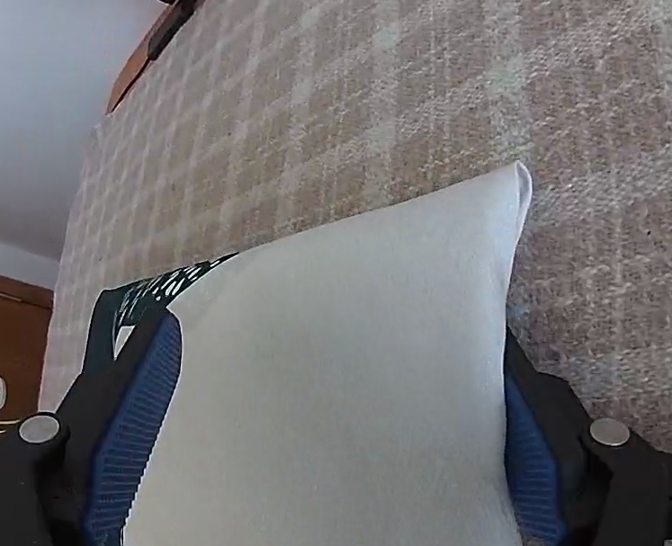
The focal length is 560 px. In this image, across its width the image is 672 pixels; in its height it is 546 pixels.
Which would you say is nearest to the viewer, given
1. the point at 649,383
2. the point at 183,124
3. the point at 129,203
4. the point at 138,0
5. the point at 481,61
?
the point at 649,383

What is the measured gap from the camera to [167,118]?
0.329 metres

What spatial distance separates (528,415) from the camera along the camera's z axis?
0.282 ft

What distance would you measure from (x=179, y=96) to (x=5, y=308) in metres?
1.437

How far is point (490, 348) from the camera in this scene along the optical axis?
104mm

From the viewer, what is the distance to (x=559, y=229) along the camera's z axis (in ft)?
0.342

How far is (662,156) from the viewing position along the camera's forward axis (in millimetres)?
89

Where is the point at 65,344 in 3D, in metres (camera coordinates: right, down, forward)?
(-0.224, 0.066, 0.425)

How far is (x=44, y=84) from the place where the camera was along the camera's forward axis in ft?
1.972

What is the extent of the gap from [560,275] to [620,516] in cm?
5.2

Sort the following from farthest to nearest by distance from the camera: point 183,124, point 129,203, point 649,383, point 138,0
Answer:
point 138,0 → point 129,203 → point 183,124 → point 649,383

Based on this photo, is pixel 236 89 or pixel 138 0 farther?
pixel 138 0

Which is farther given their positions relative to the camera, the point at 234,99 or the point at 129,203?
the point at 129,203

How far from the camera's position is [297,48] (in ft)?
0.695

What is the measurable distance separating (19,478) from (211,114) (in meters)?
0.232

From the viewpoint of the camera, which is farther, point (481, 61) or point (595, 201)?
point (481, 61)

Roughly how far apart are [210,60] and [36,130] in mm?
587

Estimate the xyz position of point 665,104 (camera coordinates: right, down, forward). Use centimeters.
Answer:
(6.4, -2.9, 8.9)

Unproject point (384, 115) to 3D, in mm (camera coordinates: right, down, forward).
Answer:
(14, -46, 157)

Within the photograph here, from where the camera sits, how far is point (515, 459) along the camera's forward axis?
9.0 cm

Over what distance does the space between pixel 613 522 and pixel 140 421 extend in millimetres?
74

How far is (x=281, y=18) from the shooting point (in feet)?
0.765

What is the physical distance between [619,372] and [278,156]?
0.147 m
